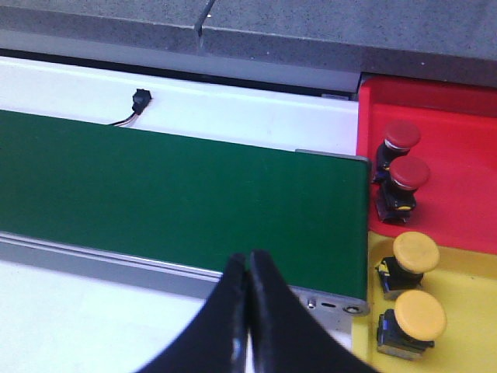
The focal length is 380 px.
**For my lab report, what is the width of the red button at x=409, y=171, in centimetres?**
About 3.5 centimetres.

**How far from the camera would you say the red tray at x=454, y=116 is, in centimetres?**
52.8 centimetres from the camera.

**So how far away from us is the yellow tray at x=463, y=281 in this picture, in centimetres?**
The yellow tray at x=463, y=281 sits about 38.6 centimetres away.

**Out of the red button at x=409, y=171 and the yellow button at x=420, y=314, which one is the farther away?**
The more distant is the red button.

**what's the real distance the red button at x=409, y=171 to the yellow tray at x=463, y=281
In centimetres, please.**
approx 12.4 centimetres

